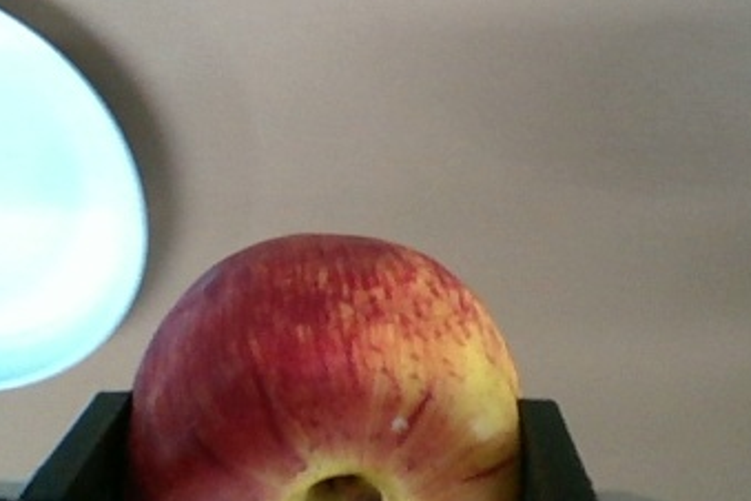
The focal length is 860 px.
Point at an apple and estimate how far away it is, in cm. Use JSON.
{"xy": [324, 457], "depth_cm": 13.1}
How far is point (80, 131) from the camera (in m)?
0.361
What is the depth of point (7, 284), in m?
0.395
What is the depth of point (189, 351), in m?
0.138
